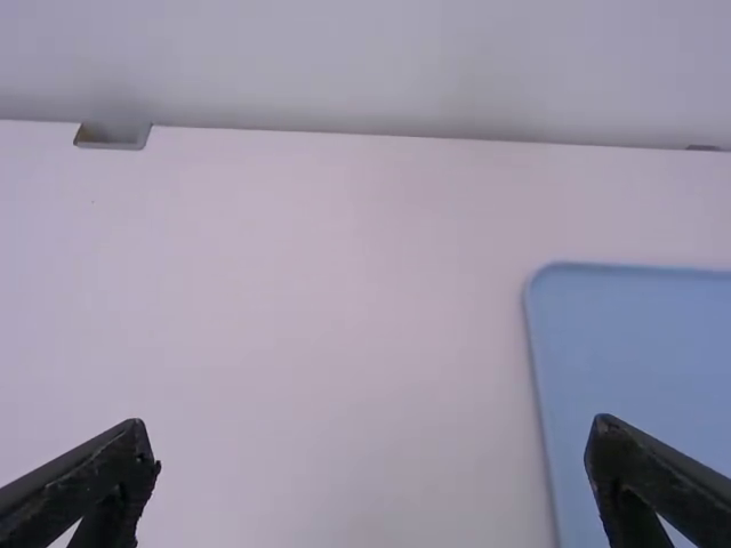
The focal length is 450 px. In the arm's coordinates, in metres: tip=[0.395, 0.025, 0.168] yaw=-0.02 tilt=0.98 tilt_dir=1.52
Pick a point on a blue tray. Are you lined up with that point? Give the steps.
Blue tray: at (640, 343)
Spot straight below the gripper: (357, 504)
Gap right in the image ≈ 0.208 m
Gap up in the image ≈ 0.105 m
Image right, in the arm's axes = (cos(yaw), sin(yaw)) = (cos(-0.02), sin(-0.02)) = (1.000, -0.020)
Image up, in the arm's axes = (-sin(yaw), cos(yaw)) = (0.020, 1.000)
Move = gap right × image right + gap up × image up = 0.208 × (1.000, -0.020) + 0.105 × (0.020, 1.000) = (0.210, 0.101) m
Goal = tip + move = (0.395, 0.025) + (0.210, 0.101) = (0.605, 0.126) m
Length of the move = √(0.210² + 0.101²) = 0.233 m
Lined up (within 0.02 m)? 0.233 ≥ 0.02, so no
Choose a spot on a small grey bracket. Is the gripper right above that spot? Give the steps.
Small grey bracket: at (112, 137)
Spot straight below the gripper: (357, 504)
Gap right in the image ≈ -0.231 m
Gap up in the image ≈ 0.308 m
Image right, in the arm's axes = (cos(yaw), sin(yaw)) = (cos(-0.02), sin(-0.02)) = (1.000, -0.020)
Image up, in the arm's axes = (-sin(yaw), cos(yaw)) = (0.020, 1.000)
Move = gap right × image right + gap up × image up = -0.231 × (1.000, -0.020) + 0.308 × (0.020, 1.000) = (-0.225, 0.313) m
Goal = tip + move = (0.395, 0.025) + (-0.225, 0.313) = (0.170, 0.338) m
Length of the move = √((-0.225)² + 0.313²) = 0.385 m
Lined up (within 0.02 m)? 0.385 ≥ 0.02, so no
